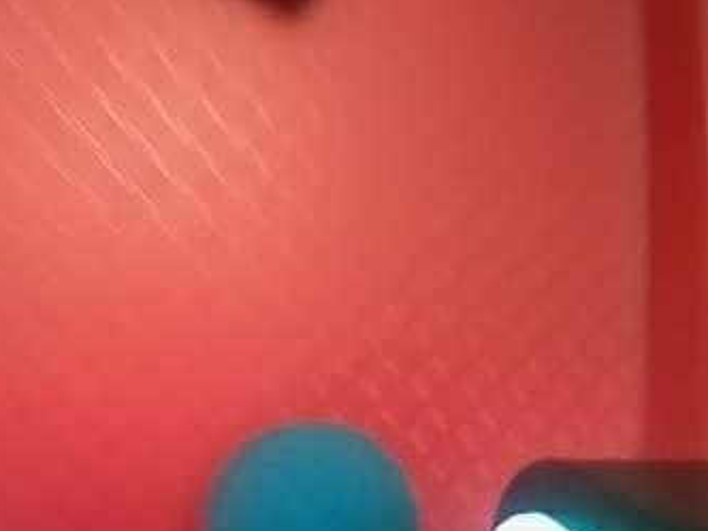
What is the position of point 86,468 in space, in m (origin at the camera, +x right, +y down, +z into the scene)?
(-0.055, 0.043, 0.139)

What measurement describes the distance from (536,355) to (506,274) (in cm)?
2.0

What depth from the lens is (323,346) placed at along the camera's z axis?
0.158 m

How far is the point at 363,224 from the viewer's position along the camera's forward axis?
16.3cm

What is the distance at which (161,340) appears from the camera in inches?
5.76

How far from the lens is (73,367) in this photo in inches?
5.51

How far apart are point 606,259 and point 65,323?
127 millimetres

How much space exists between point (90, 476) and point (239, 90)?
0.296ft

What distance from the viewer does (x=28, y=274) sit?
138 mm

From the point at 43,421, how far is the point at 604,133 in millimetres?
147

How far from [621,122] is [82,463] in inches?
5.91

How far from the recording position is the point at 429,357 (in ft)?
0.544

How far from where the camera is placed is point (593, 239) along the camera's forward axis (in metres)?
0.181

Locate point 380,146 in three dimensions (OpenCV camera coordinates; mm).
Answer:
(6, -27, 166)

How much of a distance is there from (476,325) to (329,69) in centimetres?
6.7

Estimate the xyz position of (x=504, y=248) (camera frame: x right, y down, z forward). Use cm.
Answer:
(3.5, -0.4, 17.4)

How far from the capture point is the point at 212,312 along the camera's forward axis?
0.150 m

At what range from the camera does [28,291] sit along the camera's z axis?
0.138 m
